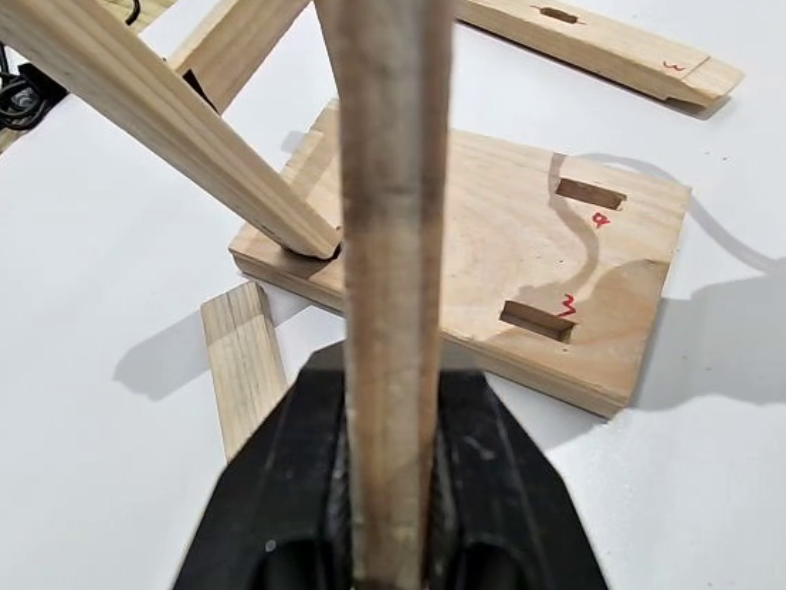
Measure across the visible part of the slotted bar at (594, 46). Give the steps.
Physical size ≈ 4.7 cm
Edges: (584, 72), (606, 17)
Apparent size = √((606 - 584)² + (72 - 17)²) = 59 px
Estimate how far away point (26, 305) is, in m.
0.294
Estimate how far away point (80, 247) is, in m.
0.309
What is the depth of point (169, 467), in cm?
24.0
